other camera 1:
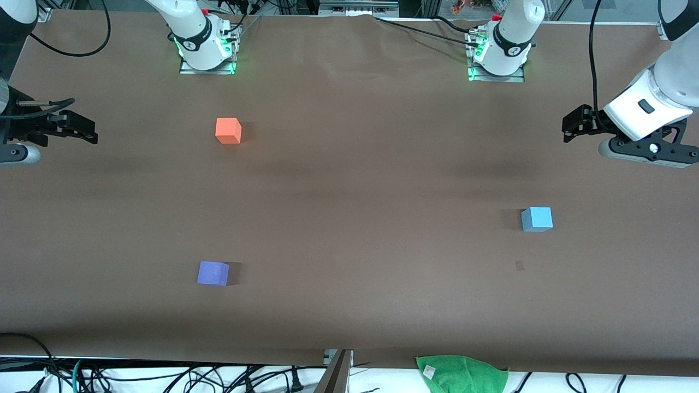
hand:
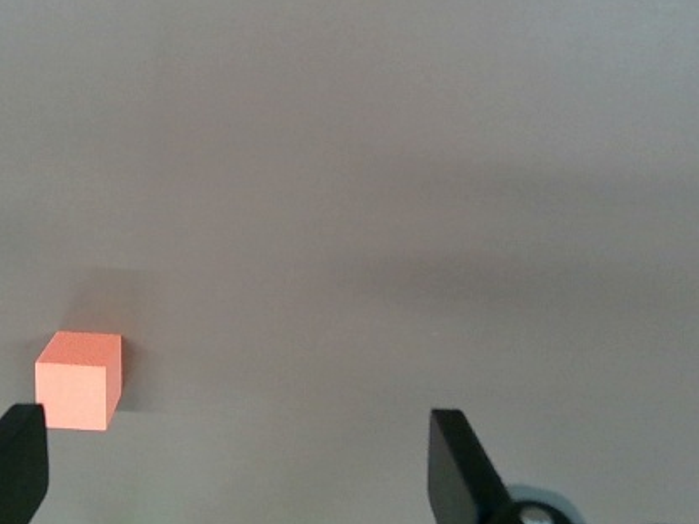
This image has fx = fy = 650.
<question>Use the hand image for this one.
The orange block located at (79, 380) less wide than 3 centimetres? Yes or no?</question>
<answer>no</answer>
